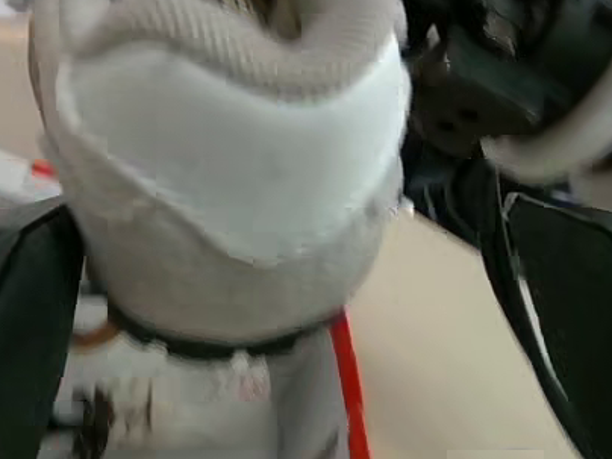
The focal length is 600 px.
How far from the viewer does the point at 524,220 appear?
9.9 centimetres

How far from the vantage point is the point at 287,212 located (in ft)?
0.257

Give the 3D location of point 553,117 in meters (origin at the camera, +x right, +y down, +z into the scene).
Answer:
(0.060, -0.028, 0.151)

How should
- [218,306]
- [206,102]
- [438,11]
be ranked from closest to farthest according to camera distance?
[206,102]
[218,306]
[438,11]

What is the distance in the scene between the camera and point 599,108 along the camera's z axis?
14.4 centimetres

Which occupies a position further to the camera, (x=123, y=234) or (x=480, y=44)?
(x=480, y=44)

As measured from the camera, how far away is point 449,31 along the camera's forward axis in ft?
0.442

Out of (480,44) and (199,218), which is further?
(480,44)

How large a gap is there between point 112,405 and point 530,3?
0.218 m

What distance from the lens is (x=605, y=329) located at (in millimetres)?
81

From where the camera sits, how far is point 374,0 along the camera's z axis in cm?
8.5

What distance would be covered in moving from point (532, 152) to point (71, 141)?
0.122 m

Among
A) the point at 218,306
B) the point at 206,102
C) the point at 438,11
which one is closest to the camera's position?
the point at 206,102

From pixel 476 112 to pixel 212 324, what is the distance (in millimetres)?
84

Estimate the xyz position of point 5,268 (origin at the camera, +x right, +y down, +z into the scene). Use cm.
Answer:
(-3.5, 0.5, 6.7)

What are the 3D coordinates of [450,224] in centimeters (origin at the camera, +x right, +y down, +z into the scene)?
(5.4, -0.2, 23.1)

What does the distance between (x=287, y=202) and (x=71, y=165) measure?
0.028 meters

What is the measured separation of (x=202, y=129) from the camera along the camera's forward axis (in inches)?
2.76

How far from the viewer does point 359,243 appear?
90 millimetres

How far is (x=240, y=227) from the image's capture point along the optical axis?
78mm

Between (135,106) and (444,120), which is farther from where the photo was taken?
(444,120)
